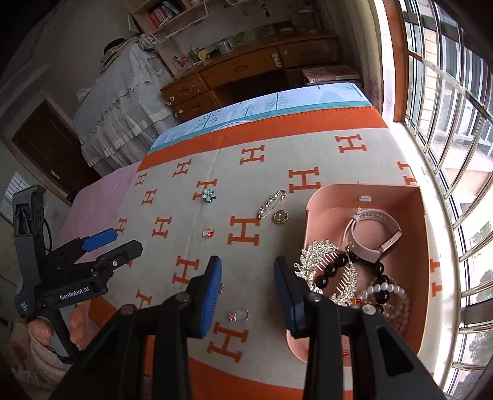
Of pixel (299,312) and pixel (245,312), pixel (245,312) is lower.
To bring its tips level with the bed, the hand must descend 92 millimeters.
